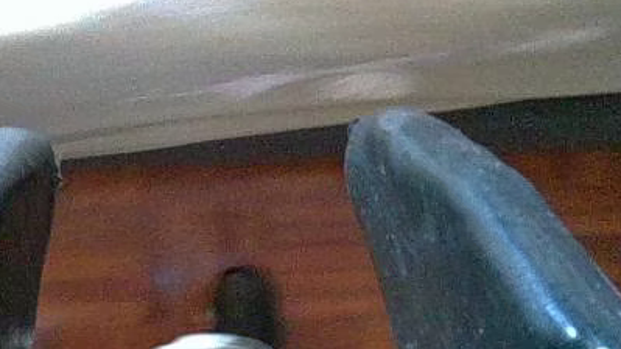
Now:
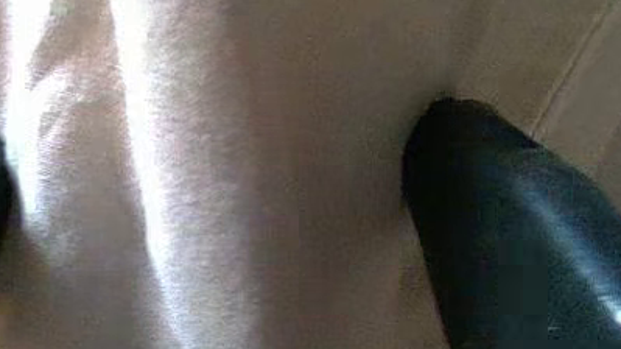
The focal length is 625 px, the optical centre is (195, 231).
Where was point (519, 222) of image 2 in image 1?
on the gripper
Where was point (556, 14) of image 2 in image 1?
out of view
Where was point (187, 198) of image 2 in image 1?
out of view
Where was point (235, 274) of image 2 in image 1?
out of view
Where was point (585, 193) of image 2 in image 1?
on the gripper
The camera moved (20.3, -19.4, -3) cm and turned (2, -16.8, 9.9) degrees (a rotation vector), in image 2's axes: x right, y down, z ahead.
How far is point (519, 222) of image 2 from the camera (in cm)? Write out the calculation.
In image 1: it moves with the camera, so can't triangulate
Depth ≈ 6.6 cm
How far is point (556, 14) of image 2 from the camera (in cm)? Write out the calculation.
In image 1: out of view, so can't triangulate
Depth ≈ 9.5 cm
